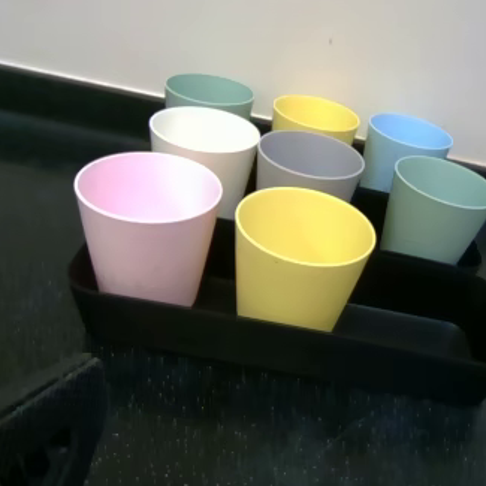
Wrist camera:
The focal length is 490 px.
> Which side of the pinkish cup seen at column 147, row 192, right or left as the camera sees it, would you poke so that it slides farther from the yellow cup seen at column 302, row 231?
Right.
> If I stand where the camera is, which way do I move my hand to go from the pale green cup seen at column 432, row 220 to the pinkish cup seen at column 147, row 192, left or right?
Left.
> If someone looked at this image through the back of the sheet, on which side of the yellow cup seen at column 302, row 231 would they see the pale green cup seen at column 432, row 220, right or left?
Left.
